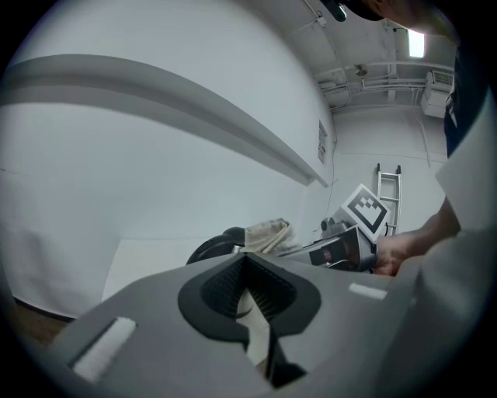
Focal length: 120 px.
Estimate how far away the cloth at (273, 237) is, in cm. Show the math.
Physical span ≈ 7.6 cm
Edge pixels: (243, 248), (293, 231)
Span in the image = sqrt((293 - 243)^2 + (248 - 231)^2) = 53 px
Distance = focal length * physical span / span in the image = 120 * 7.6 / 53 = 17.2 cm
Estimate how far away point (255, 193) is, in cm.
83.6
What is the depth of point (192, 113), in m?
0.481
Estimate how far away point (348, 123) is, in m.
1.514
